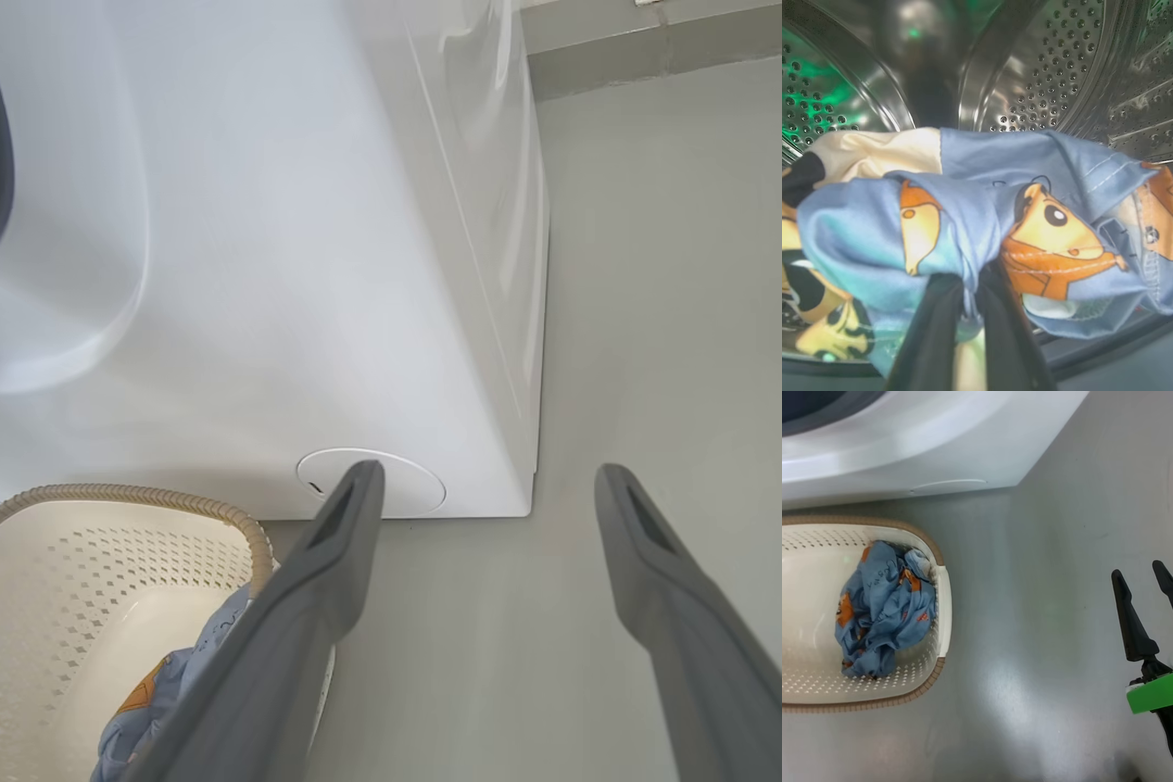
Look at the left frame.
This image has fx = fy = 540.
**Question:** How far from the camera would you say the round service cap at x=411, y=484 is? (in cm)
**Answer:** 37.7 centimeters

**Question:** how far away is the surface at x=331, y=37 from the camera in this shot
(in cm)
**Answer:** 15.4 centimeters

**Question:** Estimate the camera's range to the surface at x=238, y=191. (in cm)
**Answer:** 20.4 centimeters

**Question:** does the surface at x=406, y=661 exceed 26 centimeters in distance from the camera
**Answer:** yes

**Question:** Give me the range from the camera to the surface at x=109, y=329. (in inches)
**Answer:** 11.9 inches

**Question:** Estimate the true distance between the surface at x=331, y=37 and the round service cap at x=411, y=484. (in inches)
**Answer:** 11.1 inches

